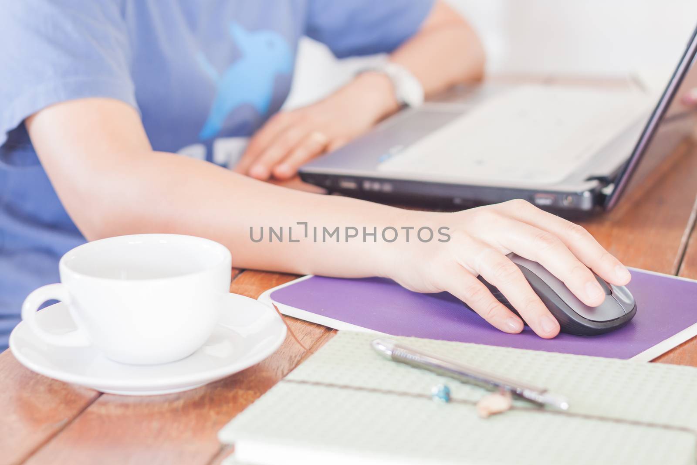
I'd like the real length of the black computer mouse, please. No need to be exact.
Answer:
9 cm
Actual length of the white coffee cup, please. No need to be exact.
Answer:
11 cm
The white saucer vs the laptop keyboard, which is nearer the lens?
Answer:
The white saucer
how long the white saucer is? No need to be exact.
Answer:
14 cm
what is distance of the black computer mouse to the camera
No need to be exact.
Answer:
64 cm
